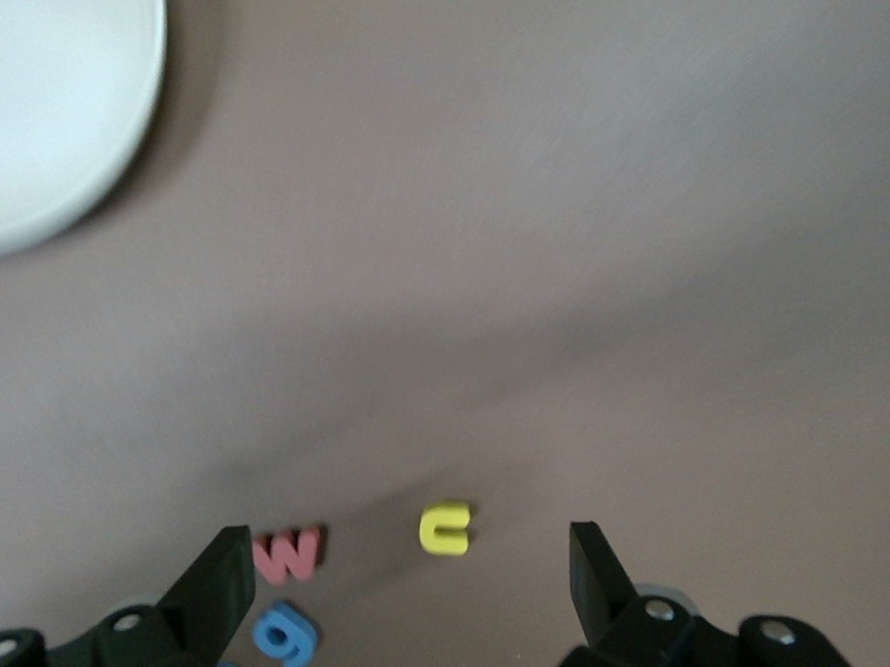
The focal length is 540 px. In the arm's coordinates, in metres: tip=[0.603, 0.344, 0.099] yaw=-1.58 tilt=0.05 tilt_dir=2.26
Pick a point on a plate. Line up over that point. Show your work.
Plate: pixel (81, 63)
Spot straight below the gripper: (432, 426)
Offset right in the picture ~ -0.150 m
Offset up in the picture ~ 0.169 m
Picture right, in the arm's axes = (cos(yaw), sin(yaw)) = (cos(-1.58), sin(-1.58)) = (-0.009, -1.000)
Picture up, in the arm's axes = (-sin(yaw), cos(yaw)) = (1.000, -0.009)
Move = offset right * picture right + offset up * picture up = -0.150 * (-0.009, -1.000) + 0.169 * (1.000, -0.009) = (0.170, 0.148) m
Goal = tip + move = (0.603, 0.344) + (0.170, 0.148) = (0.773, 0.492) m
Length of the move = sqrt(0.170**2 + 0.148**2) = 0.225 m
Lined up before the move (within 0.02 m)? 0.225 >= 0.02, so no
